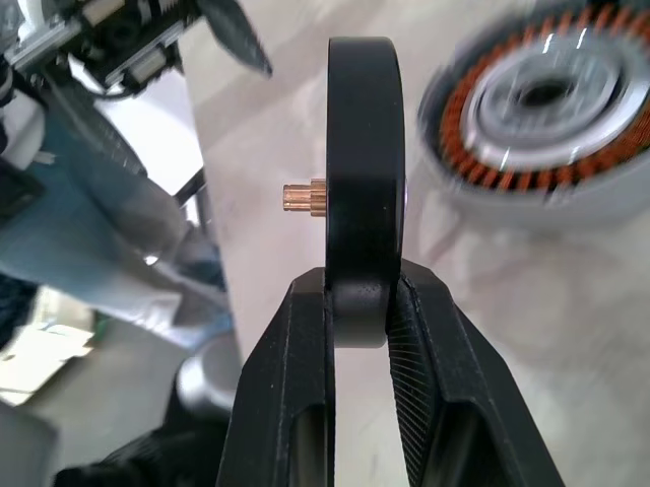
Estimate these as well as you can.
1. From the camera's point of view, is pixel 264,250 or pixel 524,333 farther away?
Pixel 264,250
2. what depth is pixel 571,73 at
140 mm
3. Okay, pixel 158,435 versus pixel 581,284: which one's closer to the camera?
Pixel 581,284
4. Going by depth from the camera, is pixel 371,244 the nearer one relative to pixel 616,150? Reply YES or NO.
YES
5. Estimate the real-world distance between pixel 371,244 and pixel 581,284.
99 mm
